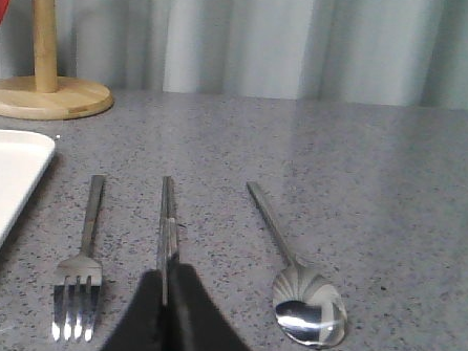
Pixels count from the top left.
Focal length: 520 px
(1) right or left: to end up in the horizontal centre of the frame, which way does the spoon at [311, 312] move?
Solution: left
(2) Which vertical image direction should the gripper follow to line up with the spoon at [311, 312]?
Solution: down
(3) Does the gripper undershoot the spoon at [311, 312] with its fingertips when it advances 0.2 metres in its pointing direction? Yes or no?
Solution: no
